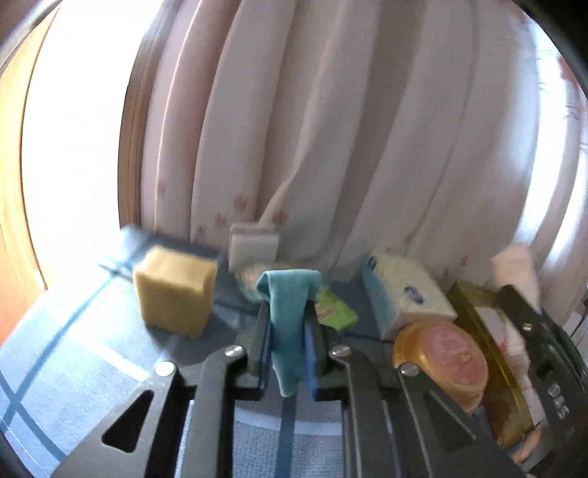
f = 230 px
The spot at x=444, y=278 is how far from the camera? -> 305 millimeters
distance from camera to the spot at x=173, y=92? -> 172 millimeters
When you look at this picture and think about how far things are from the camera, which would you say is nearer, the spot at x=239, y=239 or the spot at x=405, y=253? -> The spot at x=239, y=239
